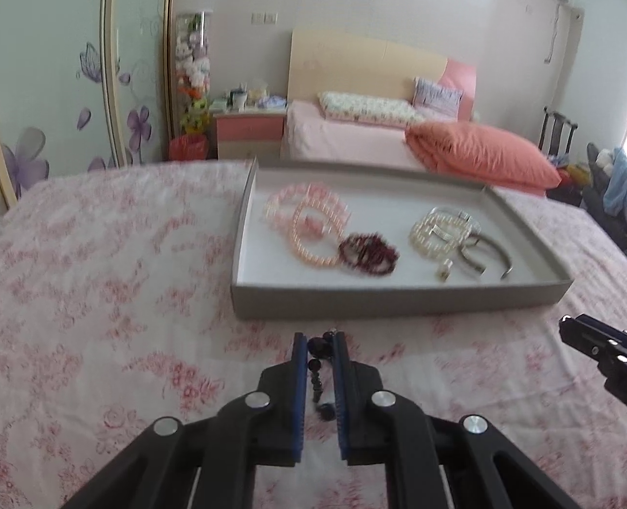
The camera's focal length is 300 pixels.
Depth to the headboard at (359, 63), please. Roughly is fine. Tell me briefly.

Roughly 1.8 m from the viewpoint.

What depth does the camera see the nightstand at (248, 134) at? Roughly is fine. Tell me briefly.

That's 1.8 m.

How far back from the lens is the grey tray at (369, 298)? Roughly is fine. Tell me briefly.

The camera is 0.2 m from the grey tray at (369, 298).

